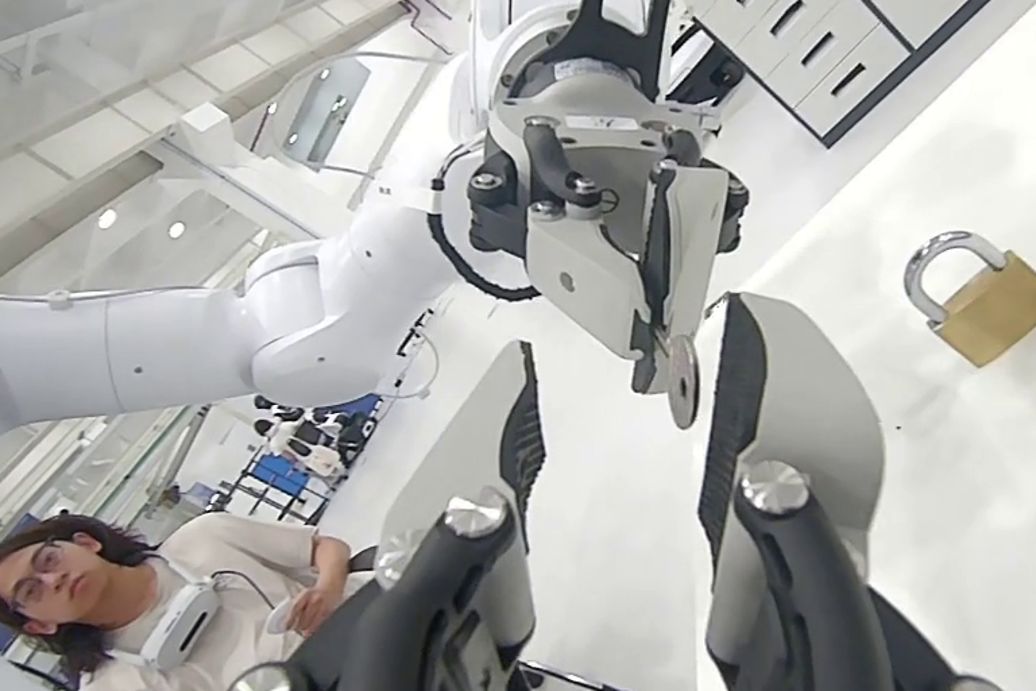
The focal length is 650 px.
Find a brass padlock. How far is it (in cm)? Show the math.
Location: (986, 311)
Endpoints: (933, 332), (1012, 252)
Span in pixels = √((1012 − 933)² + (332 − 252)²) = 112 px
Real span ≈ 4.5 cm
Depth = focal length × real span / span in pixels = 650 × 4.5 / 112 = 26.1 cm
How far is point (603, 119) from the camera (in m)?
0.220
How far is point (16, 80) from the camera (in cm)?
345.3
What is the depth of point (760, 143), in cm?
275.7
